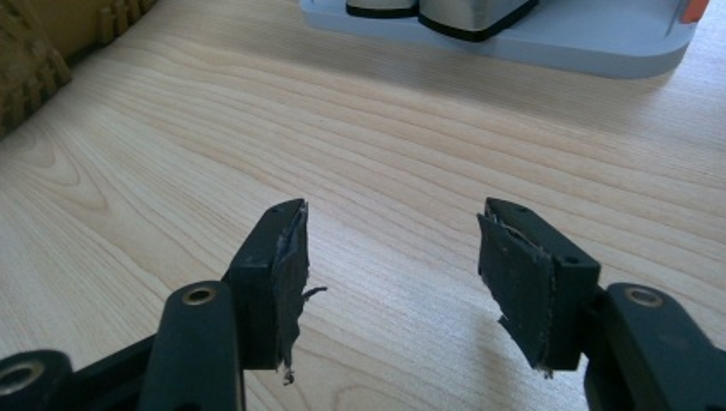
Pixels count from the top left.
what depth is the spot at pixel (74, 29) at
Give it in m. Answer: 0.315
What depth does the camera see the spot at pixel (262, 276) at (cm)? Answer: 6.9
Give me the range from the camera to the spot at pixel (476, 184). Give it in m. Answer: 0.162
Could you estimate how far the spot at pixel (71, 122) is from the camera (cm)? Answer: 27.1
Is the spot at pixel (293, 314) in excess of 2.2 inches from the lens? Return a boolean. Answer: True
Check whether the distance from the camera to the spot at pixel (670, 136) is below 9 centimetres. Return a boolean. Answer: False
